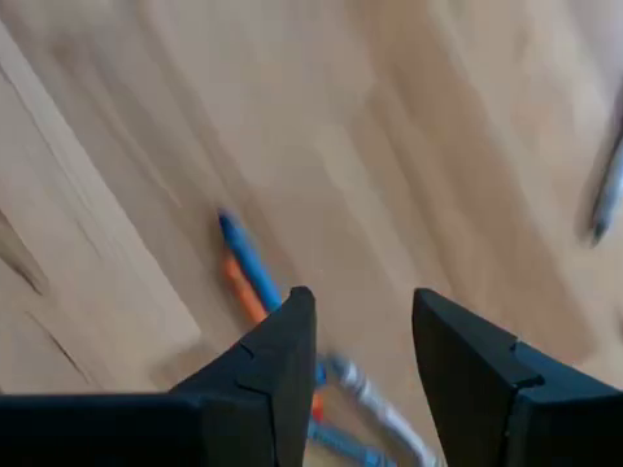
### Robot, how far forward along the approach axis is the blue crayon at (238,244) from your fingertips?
Around 8.0 centimetres.

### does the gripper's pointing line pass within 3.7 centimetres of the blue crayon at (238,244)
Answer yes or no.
No.

